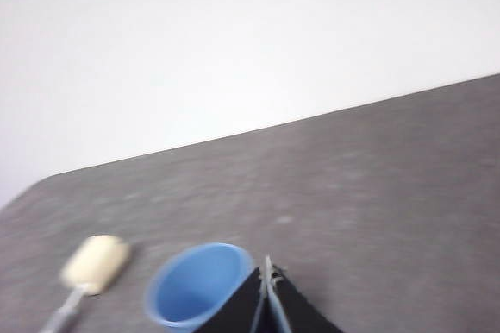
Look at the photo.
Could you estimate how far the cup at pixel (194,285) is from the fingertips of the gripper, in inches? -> 8.6
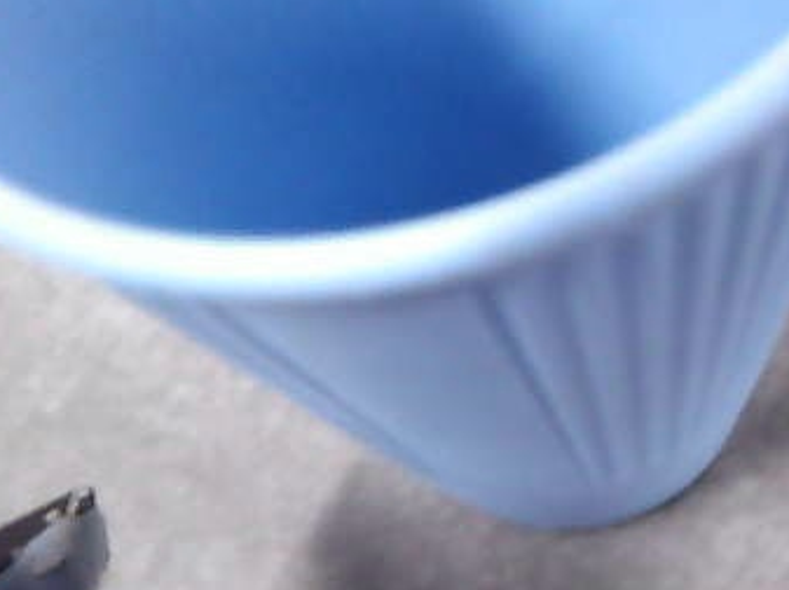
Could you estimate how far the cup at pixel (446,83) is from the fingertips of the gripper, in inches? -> 2.5
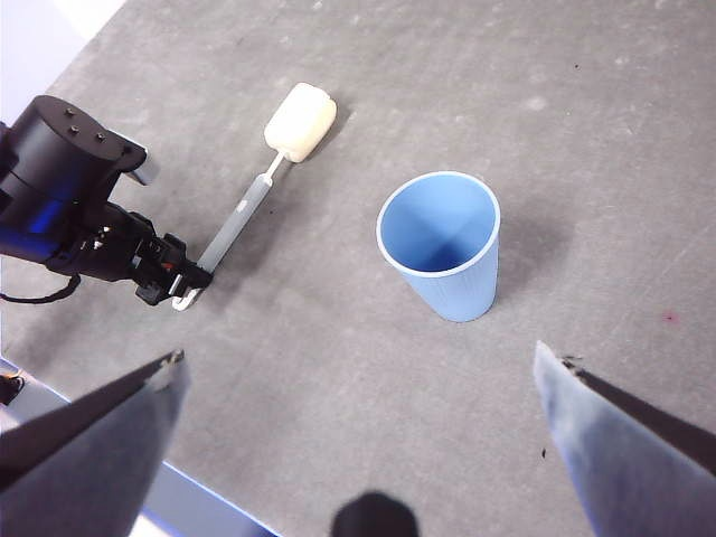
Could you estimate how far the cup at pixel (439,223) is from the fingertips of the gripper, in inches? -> 10.6
